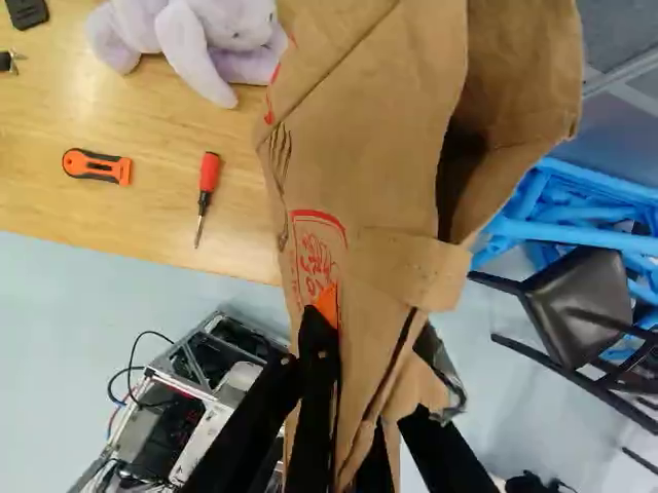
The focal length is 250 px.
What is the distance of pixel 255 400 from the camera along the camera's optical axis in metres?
0.103

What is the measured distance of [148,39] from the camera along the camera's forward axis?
0.345m

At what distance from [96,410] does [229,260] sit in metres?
1.364

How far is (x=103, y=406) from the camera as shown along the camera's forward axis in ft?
3.676

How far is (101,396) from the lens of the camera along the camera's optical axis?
1115 mm

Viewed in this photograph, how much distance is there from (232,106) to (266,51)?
99 millimetres

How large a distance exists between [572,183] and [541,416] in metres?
1.381

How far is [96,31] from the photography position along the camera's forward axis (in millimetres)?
332

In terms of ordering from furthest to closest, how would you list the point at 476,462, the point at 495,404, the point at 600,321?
the point at 495,404, the point at 600,321, the point at 476,462

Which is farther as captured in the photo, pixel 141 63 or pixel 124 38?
pixel 141 63

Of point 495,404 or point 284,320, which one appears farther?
point 495,404

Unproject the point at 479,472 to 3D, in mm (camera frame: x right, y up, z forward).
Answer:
(46, -71, 79)

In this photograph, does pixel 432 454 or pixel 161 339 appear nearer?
pixel 432 454

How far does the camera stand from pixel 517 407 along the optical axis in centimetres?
142.9

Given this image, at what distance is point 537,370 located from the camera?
4.671 feet

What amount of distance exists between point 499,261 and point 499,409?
87.5cm

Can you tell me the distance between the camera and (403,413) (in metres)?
0.103

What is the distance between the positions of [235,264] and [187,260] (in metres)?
0.086

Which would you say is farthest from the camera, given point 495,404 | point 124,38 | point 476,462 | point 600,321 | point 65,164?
point 495,404

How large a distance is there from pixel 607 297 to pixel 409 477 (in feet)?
4.424

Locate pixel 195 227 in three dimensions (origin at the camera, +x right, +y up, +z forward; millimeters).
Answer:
(-260, 54, 443)

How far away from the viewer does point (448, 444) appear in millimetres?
86

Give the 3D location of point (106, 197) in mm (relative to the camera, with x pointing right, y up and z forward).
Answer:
(-405, 104, 417)
